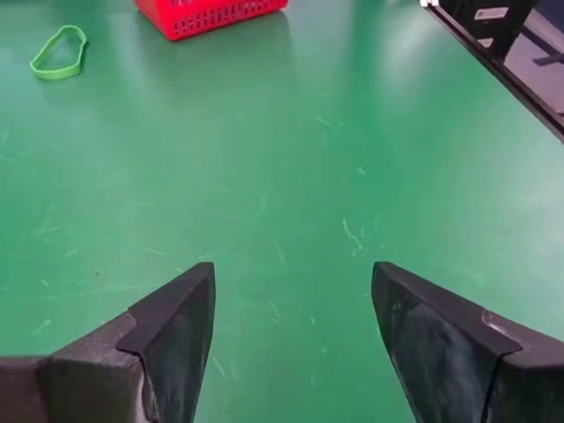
Under 30 cm from the camera, the spot at 282,206? Format: JSON
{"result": true}
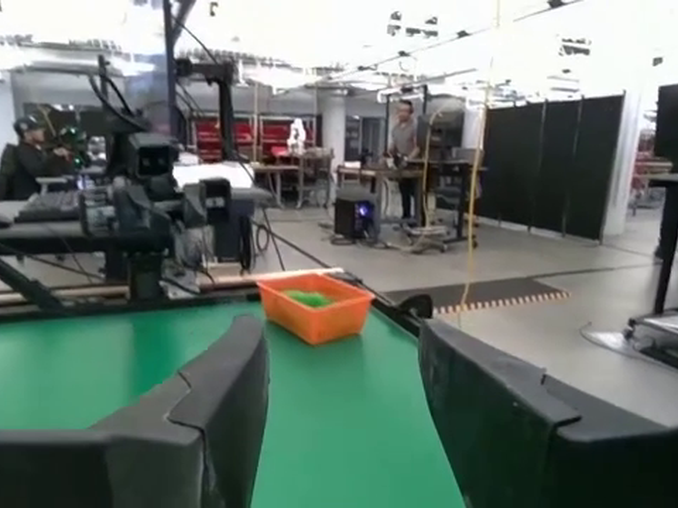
Under 380 cm from the camera, the spot at 637,130? Format: JSON
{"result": false}
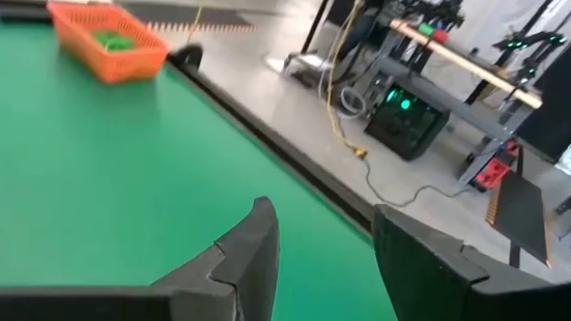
Under 540 cm from the camera, the spot at 523,32? Format: JSON
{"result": true}
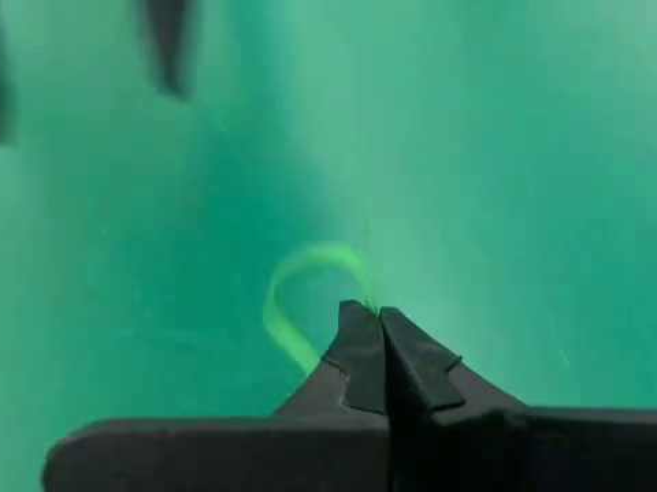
Under 15 cm from the camera, the spot at 92,223? Format: JSON
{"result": false}
